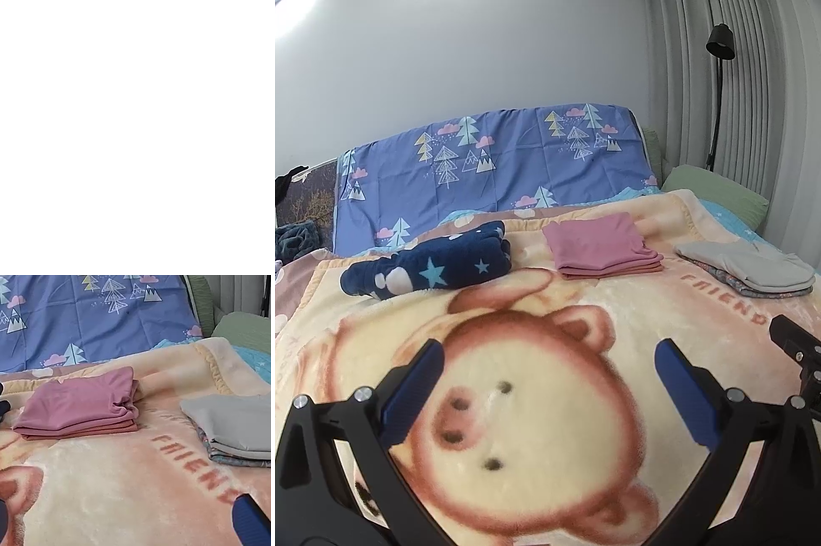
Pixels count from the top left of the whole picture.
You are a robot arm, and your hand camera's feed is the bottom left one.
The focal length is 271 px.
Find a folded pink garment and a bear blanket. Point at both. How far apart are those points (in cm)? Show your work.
Folded pink garment: pixel (79, 408), depth: about 49.3 cm
Bear blanket: pixel (148, 530), depth: about 25.8 cm
Offset in the image plane: about 17.1 cm
Depth offset = 49.3 - 25.8 = 23.5 cm
Straight-line distance = sqrt(offset in the image plane^2 + depth offset^2) = sqrt(17.1^2 + 23.5^2) = 29.1 cm
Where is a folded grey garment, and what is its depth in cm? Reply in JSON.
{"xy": [265, 427], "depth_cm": 32.3}
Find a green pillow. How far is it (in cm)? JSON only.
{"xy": [270, 341], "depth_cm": 82.7}
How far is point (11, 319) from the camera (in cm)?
100.6
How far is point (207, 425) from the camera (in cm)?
32.3
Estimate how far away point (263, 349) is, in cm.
83.7
